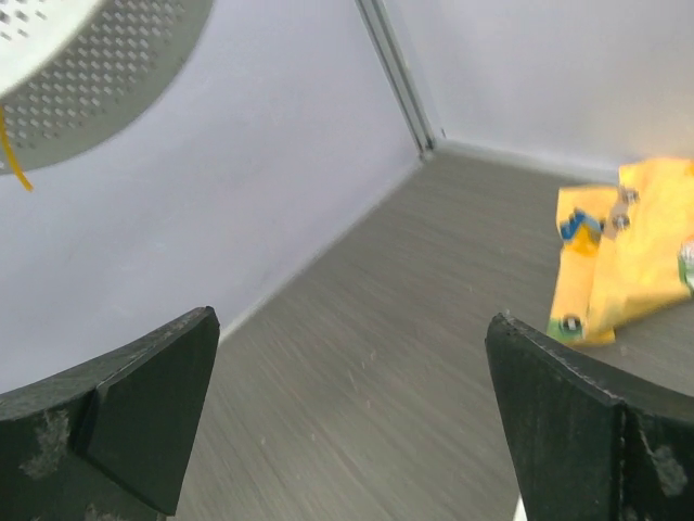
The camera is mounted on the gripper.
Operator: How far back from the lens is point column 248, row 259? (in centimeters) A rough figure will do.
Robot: about 82 cm
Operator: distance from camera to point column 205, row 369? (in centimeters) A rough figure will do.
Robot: about 14 cm
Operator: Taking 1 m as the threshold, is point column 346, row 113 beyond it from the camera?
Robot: no
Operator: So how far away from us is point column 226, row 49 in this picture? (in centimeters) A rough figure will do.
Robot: about 68 cm
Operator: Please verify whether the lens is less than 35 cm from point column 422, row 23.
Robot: no
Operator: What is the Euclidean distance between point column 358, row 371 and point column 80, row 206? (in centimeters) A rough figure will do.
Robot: about 44 cm
